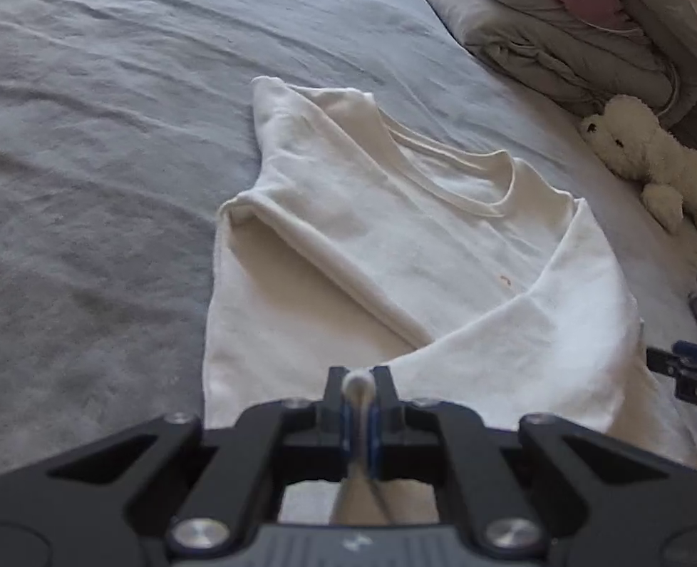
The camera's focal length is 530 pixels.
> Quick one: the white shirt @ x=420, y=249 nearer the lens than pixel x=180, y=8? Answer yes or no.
Yes
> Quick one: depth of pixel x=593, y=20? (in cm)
66.4 cm
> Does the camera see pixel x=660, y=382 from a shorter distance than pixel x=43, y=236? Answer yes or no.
No
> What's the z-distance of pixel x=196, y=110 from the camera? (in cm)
29.5 cm
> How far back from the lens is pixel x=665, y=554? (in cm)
5.2 cm
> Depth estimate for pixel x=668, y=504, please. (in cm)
6.1 cm
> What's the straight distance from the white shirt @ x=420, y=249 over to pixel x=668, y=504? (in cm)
24.9 cm
